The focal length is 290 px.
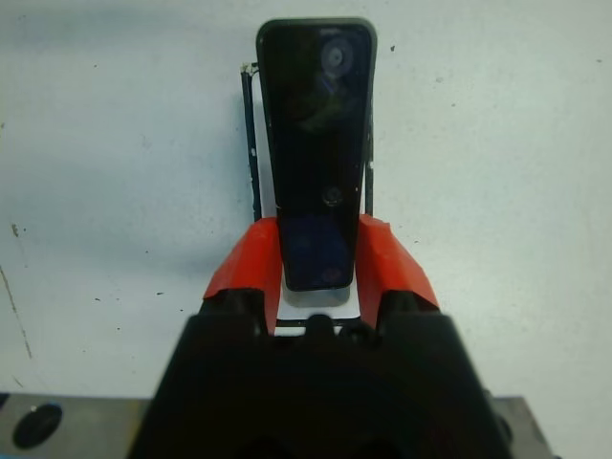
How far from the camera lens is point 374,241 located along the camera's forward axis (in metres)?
0.096

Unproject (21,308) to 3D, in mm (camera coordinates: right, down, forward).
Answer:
(-181, 37, 171)

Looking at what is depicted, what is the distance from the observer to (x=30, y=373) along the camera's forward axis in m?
0.180

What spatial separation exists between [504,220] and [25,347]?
11.40 inches

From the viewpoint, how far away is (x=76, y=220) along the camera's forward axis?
15.5 centimetres

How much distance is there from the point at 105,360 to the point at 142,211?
97 millimetres

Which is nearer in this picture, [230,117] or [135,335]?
[230,117]

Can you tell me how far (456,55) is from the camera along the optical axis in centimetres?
12.6

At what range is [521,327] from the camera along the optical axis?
0.147 m

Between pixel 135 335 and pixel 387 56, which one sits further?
pixel 135 335

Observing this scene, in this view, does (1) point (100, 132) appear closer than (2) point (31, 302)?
Yes

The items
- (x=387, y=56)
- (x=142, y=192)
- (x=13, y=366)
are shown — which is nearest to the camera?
(x=387, y=56)

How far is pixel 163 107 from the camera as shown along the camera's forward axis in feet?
0.452

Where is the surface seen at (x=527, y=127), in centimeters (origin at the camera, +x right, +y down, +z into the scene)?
(9.7, -5.5, 12.9)

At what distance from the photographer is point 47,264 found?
16.3 cm

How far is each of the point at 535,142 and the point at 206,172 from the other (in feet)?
0.515

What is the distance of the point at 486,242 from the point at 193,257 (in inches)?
5.93

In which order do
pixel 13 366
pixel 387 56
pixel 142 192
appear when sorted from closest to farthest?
pixel 387 56, pixel 142 192, pixel 13 366

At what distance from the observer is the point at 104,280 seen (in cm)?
16.1

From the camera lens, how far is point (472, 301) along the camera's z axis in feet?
0.482

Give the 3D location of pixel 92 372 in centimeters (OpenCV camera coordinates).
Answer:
(-13.9, 7.7, 17.5)

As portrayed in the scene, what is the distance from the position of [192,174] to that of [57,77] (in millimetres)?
84

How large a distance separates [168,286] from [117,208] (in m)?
0.049
